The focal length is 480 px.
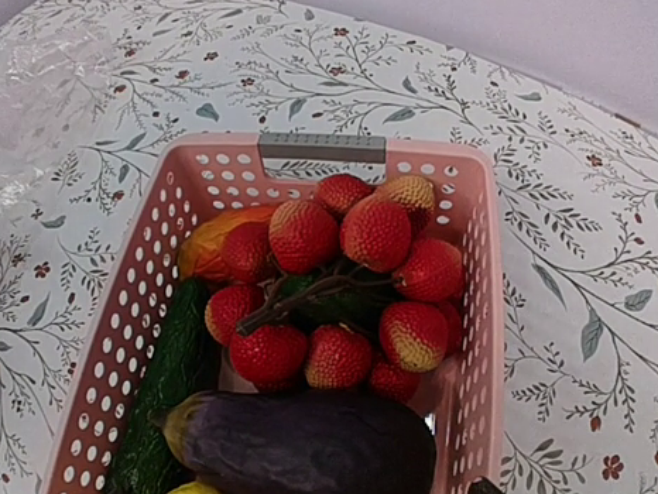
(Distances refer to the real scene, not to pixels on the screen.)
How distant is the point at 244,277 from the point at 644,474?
11.13 inches

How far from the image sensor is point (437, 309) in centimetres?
24.8

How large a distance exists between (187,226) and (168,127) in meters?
0.155

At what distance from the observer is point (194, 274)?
0.306m

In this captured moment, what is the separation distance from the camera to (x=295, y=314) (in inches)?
9.78

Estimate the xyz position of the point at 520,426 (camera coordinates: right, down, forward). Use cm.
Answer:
(11.9, 10.9, 26.7)

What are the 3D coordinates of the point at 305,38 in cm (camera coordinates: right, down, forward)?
(-2.3, -22.9, 49.7)

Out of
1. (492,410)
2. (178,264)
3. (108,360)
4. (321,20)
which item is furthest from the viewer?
(321,20)

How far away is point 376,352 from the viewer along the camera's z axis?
25.9cm

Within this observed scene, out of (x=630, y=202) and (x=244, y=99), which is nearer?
(x=630, y=202)

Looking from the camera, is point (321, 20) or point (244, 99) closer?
point (244, 99)

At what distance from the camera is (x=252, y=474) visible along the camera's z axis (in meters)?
0.206

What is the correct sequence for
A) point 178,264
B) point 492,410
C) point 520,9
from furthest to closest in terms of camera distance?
point 520,9 > point 178,264 > point 492,410

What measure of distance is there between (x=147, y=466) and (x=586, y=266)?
322mm

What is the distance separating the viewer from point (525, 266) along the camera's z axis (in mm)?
327

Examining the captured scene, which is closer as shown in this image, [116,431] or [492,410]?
[492,410]

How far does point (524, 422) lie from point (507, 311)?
77mm

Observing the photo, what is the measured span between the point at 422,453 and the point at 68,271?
0.306m

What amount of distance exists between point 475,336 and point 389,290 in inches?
2.12

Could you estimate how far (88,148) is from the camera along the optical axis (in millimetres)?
432

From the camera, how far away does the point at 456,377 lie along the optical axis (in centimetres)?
28.2

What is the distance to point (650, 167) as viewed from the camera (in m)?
0.372

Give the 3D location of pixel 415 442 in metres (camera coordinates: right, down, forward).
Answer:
(0.041, 0.089, 0.207)
